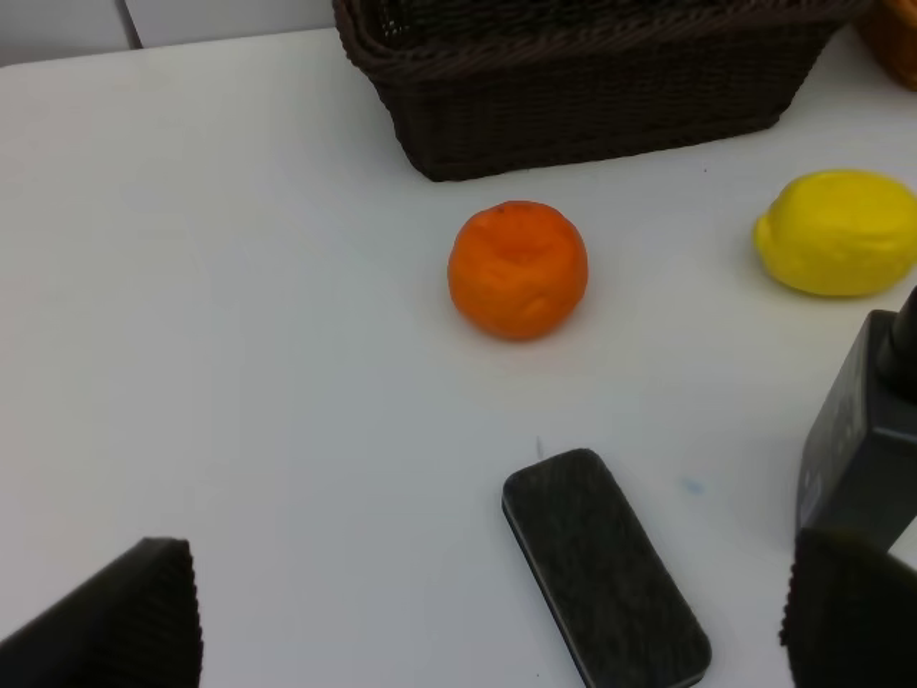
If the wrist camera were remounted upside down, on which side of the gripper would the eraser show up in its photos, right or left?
left

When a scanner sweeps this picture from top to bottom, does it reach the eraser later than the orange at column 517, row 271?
yes

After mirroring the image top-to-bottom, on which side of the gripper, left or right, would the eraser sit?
right

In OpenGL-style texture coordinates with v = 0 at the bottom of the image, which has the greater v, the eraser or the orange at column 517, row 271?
the orange

